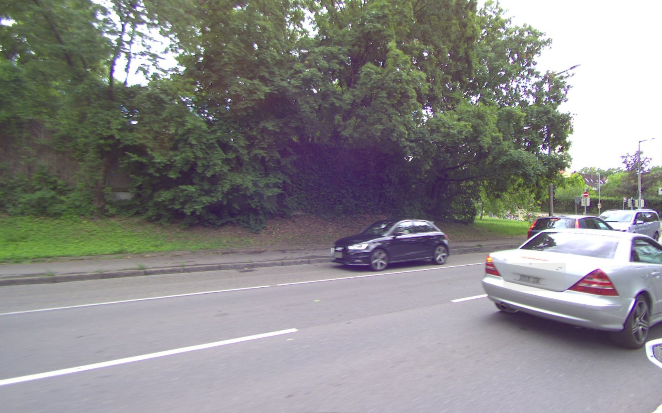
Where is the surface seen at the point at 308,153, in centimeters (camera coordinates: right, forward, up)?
(-122, 1671, 264)

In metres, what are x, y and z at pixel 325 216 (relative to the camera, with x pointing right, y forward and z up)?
(-0.38, 16.68, -0.37)

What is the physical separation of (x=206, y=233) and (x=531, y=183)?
66.7ft

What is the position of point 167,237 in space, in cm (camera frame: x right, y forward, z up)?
(-598, 1222, -101)

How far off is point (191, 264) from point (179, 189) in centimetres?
449

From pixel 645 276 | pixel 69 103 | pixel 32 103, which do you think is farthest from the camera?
pixel 32 103

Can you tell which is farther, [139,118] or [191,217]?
[191,217]

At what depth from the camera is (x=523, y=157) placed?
17.2 metres

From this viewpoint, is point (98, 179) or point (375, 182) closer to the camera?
point (98, 179)

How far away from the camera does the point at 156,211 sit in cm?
1351

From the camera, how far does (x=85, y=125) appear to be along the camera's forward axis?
440 inches

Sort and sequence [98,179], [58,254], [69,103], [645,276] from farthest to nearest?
[98,179] → [69,103] → [58,254] → [645,276]

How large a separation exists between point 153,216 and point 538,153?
20084mm

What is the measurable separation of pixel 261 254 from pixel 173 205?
4.11 meters

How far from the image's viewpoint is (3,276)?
730cm

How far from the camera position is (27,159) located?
1178 centimetres

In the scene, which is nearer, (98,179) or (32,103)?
(98,179)

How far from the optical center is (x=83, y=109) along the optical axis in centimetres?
1147

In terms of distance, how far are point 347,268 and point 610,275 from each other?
6180mm

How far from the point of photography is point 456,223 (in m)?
21.8

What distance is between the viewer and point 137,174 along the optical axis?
41.3ft

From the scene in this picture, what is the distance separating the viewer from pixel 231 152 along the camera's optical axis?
492 inches

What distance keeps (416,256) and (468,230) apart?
1224cm
